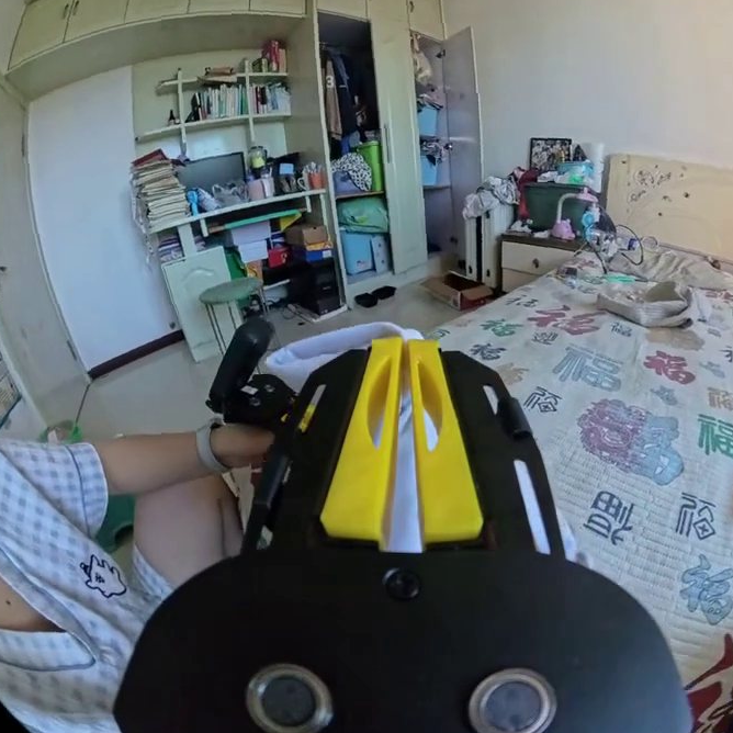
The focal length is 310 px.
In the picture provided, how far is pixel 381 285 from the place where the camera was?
272.4 centimetres

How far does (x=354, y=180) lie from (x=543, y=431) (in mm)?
2402

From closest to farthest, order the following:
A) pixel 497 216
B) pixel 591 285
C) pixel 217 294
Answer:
pixel 591 285, pixel 217 294, pixel 497 216

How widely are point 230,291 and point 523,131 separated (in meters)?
2.577

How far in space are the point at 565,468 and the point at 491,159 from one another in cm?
287.9

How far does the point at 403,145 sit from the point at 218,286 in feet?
6.254

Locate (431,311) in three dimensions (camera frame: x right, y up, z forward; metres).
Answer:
(0.493, 0.420, 2.279)

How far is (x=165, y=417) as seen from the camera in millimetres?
1608

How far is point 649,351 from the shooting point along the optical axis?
23.15 inches

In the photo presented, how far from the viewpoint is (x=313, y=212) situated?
2.266 meters

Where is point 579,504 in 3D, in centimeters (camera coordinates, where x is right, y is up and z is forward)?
(29.4, -20.2, 34.7)

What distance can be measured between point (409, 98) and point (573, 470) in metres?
2.973

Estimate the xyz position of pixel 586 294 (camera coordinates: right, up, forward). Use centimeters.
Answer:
(82.7, 26.4, 95.5)

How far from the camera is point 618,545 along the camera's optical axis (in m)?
0.276

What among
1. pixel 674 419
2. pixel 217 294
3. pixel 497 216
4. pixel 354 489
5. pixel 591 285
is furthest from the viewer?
pixel 497 216

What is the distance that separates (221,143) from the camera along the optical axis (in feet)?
6.588

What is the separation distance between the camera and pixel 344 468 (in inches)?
2.88

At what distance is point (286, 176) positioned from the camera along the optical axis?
2.154m

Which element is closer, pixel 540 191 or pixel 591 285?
pixel 591 285

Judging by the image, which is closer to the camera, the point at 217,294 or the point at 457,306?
the point at 217,294

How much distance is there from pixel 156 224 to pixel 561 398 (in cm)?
228.4

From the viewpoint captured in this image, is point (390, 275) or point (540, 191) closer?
point (540, 191)

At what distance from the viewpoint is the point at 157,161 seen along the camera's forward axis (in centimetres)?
146.9
